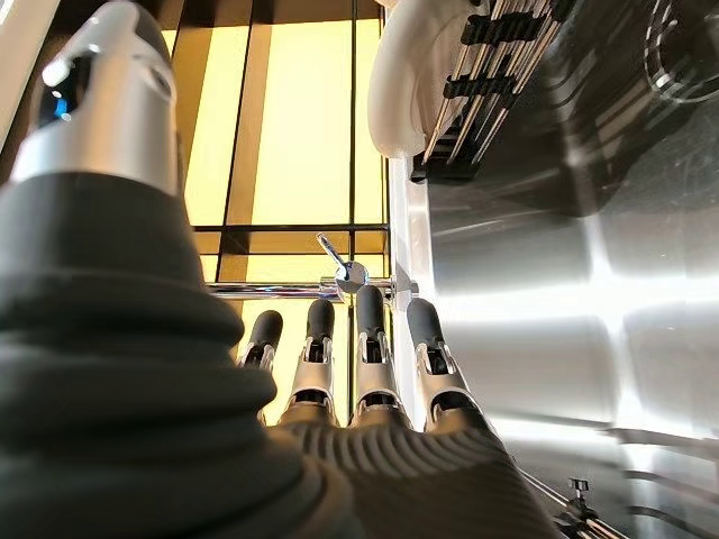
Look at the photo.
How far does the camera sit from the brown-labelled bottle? Brown-labelled bottle not found
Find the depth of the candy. Not in frame
